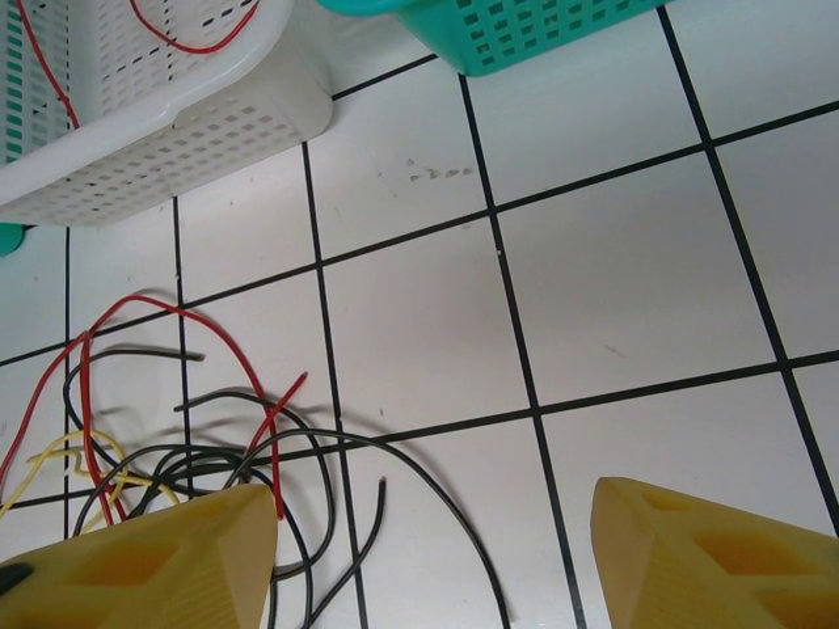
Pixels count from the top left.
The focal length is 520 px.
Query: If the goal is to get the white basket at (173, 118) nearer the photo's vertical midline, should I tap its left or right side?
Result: Left.
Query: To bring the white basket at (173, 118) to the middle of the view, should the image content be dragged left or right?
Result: Right.
